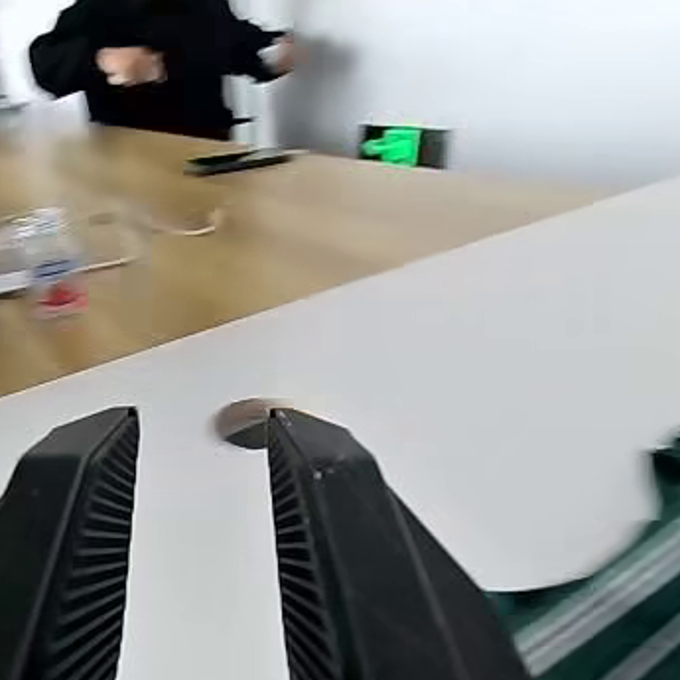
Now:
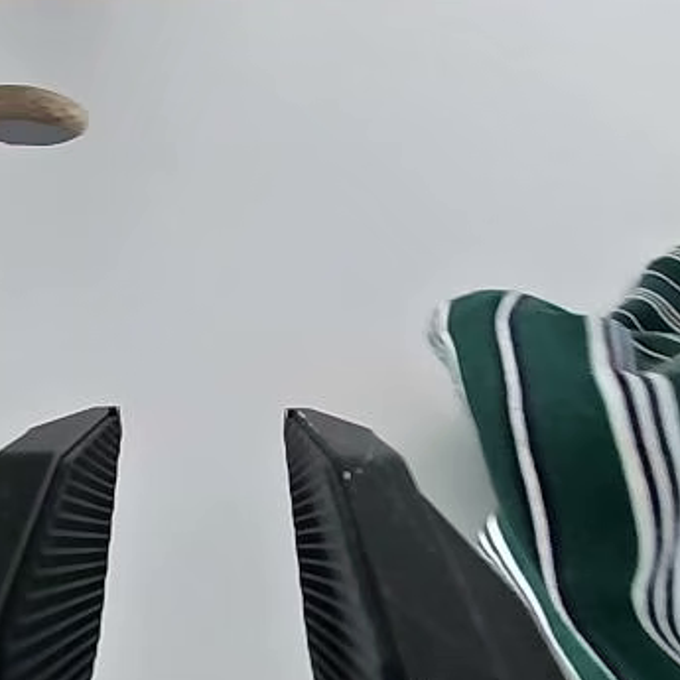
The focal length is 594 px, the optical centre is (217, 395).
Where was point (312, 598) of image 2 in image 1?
on the gripper
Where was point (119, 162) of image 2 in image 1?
hidden
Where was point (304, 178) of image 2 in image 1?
[486, 430]
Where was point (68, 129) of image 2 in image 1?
hidden
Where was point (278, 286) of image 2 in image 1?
[492, 538]
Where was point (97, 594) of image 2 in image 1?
on the gripper
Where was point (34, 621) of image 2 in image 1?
on the gripper
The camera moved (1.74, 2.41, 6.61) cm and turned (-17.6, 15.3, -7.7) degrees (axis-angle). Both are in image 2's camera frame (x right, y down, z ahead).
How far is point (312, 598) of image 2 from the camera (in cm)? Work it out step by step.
Match in image 1: it moves with the camera, so can't triangulate
Depth: about 7.1 cm
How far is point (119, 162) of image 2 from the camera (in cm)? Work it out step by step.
Match in image 1: hidden, so can't triangulate
Depth: about 22.1 cm
